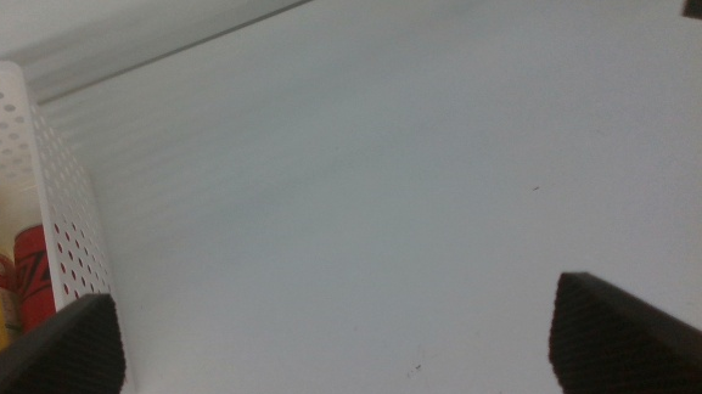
If a grasp were aimed at the exact centre of this view, on which side of the red can at pixel (35, 291) would the gripper close, left or right?
[A] right
[B] left
[A]
Sorting the image centre and the red can at pixel (35, 291) by x ascending, which comes first, the object or the centre?
[A] the centre
[B] the object
[B]
